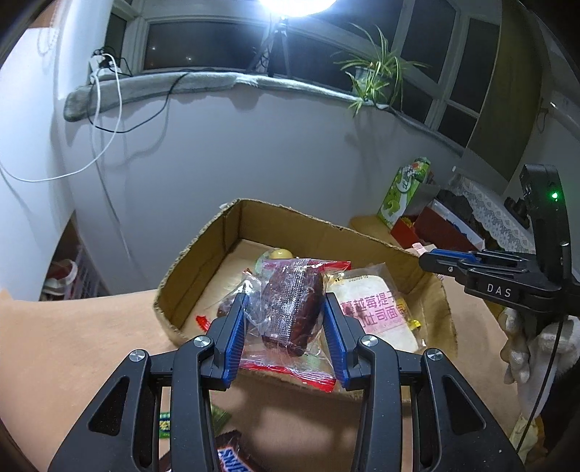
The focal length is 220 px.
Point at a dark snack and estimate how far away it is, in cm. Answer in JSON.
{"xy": [293, 295], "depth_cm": 10.4}
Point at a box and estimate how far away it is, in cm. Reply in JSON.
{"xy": [208, 269], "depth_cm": 22.3}
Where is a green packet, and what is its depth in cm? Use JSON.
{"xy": [220, 416], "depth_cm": 13.1}
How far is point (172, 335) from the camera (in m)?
0.139
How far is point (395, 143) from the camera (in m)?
0.671
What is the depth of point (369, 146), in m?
0.650
